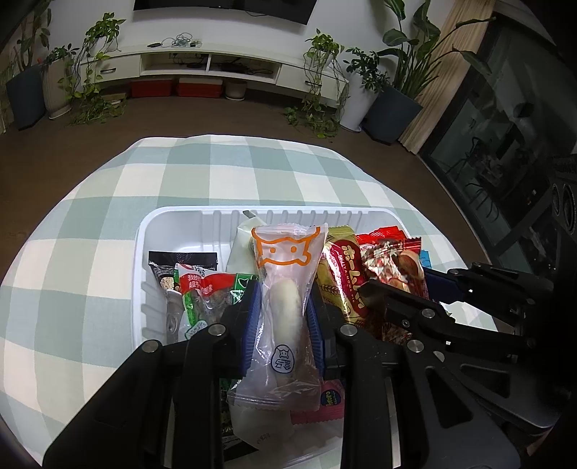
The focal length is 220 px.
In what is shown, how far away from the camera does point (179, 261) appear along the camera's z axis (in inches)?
5.60

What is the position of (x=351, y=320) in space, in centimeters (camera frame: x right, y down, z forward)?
(4.0, 5.1, 11.6)

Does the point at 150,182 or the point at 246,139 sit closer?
the point at 150,182

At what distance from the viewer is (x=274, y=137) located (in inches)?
49.71

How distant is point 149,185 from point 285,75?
4.902 feet

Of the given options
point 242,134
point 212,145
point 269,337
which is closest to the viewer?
point 269,337

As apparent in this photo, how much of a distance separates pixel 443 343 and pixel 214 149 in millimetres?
299

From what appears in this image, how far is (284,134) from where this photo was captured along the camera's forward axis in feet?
4.347

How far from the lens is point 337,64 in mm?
1310

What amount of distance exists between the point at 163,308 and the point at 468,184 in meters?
2.783

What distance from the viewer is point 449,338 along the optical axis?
71 millimetres

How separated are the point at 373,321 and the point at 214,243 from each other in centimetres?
13.5

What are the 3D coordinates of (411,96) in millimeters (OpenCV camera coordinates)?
(1123, -1174, 1419)

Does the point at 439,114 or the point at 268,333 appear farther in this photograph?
the point at 439,114

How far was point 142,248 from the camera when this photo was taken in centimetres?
13.2

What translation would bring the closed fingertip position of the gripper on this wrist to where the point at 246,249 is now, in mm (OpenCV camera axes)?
(-24, -23, 18)

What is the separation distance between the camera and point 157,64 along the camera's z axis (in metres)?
1.103

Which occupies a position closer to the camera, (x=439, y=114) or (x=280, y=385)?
(x=280, y=385)

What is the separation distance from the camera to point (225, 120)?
1248 mm

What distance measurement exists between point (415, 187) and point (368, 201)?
159.1 centimetres

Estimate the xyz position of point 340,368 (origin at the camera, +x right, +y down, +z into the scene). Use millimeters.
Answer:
(21, 48, 66)

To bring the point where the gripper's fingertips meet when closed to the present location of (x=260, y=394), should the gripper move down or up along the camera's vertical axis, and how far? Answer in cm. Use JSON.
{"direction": "down", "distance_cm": 4.5}

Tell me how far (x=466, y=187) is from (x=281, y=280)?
2715 mm

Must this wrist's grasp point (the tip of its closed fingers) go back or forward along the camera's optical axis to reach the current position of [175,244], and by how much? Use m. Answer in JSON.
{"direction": "forward", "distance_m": 0.033}

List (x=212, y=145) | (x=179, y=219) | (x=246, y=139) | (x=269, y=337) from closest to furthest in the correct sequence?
(x=269, y=337) < (x=179, y=219) < (x=212, y=145) < (x=246, y=139)

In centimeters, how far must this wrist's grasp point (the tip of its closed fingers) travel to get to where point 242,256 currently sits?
3.6

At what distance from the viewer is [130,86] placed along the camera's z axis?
1.117 m
